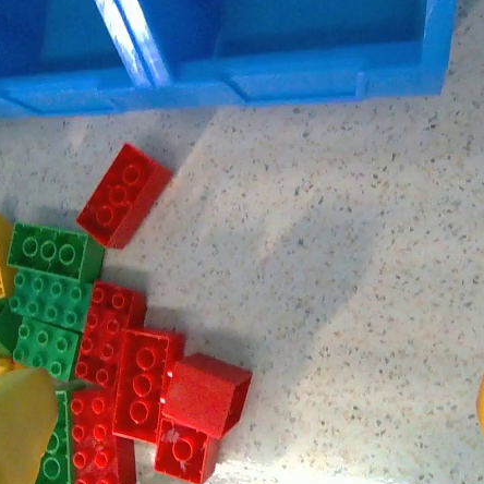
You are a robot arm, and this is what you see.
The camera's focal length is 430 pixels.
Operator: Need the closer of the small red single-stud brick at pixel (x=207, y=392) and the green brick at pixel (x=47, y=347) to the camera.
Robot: small red single-stud brick
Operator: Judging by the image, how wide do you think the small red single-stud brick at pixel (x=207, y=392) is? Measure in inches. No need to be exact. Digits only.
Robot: 2
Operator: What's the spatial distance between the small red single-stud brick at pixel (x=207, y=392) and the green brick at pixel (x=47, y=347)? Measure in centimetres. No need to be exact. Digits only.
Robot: 12
